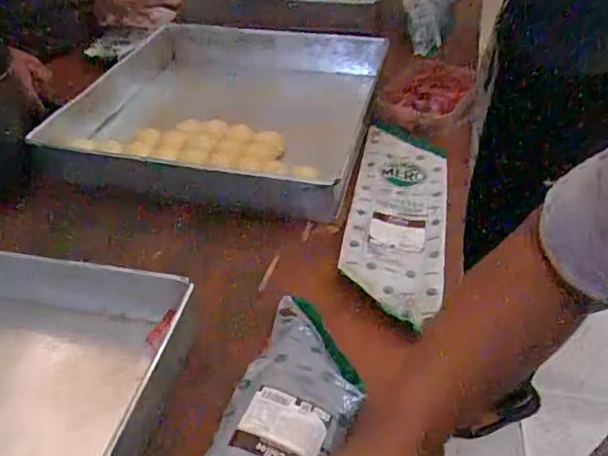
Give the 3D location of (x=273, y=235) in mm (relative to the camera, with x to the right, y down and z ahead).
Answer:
(-36, 9, 625)

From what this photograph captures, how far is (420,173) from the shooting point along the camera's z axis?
70.8cm

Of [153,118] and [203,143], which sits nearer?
[203,143]

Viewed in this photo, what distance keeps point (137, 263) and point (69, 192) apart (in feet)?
0.351

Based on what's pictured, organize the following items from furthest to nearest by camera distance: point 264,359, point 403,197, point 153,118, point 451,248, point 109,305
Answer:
point 153,118 → point 403,197 → point 451,248 → point 109,305 → point 264,359

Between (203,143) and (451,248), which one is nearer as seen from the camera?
(451,248)

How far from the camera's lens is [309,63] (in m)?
0.933

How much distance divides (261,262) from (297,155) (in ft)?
1.845

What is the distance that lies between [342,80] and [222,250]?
0.519m

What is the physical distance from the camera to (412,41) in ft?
3.225

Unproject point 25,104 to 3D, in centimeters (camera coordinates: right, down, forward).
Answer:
(-41.4, -18.3, 78.7)

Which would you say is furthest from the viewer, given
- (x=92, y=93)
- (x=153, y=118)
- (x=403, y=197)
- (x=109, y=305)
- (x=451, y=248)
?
(x=153, y=118)

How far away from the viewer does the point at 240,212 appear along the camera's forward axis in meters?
0.611

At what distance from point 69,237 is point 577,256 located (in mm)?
513

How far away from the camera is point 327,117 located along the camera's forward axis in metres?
1.092

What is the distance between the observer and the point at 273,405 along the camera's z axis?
40.4 centimetres

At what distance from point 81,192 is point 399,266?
0.357 metres

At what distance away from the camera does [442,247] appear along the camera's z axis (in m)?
0.582

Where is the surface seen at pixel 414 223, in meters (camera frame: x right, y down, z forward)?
(0.130, -0.006, 0.622)

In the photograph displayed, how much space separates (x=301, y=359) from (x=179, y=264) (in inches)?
9.19

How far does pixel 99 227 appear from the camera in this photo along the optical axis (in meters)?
0.600

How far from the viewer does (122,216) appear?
59.8 centimetres
